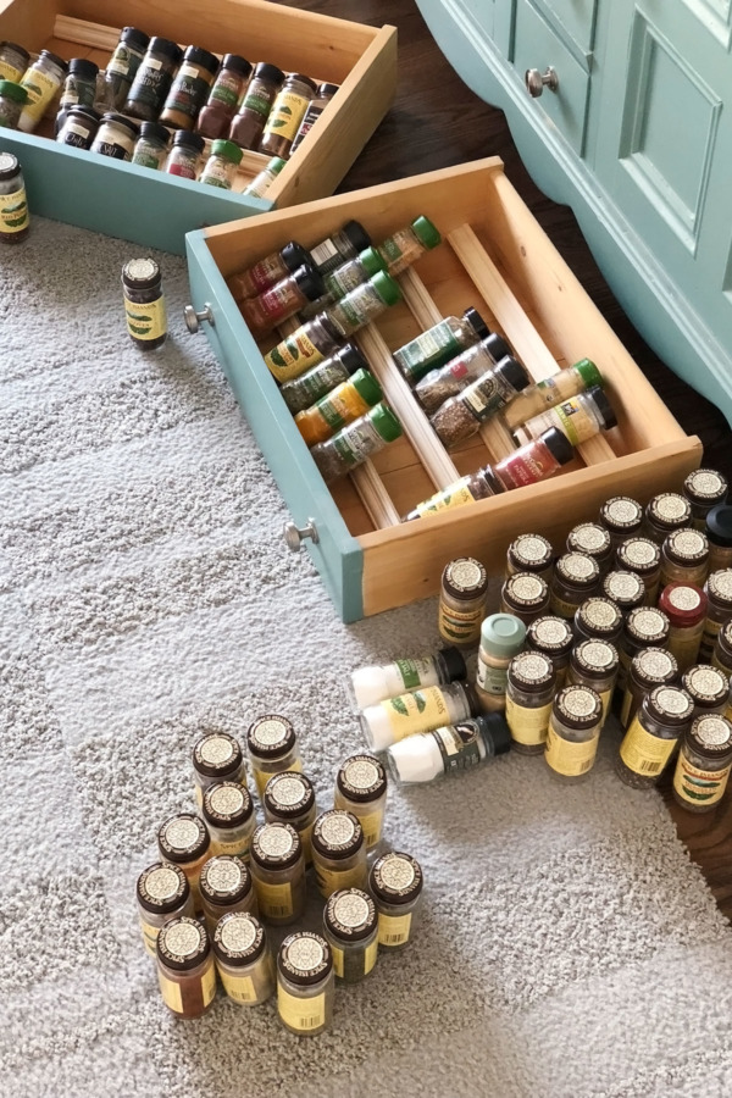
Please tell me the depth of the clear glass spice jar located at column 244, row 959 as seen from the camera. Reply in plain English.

Approximately 1.56 metres.

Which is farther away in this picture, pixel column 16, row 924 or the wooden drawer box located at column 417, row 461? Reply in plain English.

I'd go with the wooden drawer box located at column 417, row 461.

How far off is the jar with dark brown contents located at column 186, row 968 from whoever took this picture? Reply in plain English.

Maybe 1.55 metres.

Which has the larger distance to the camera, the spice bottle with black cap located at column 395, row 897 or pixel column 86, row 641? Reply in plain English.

Pixel column 86, row 641 is further away.

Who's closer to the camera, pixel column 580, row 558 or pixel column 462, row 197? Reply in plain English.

Pixel column 580, row 558 is the nearer one.

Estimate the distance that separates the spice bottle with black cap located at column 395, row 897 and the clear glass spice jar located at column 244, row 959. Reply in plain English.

0.14 metres or so.

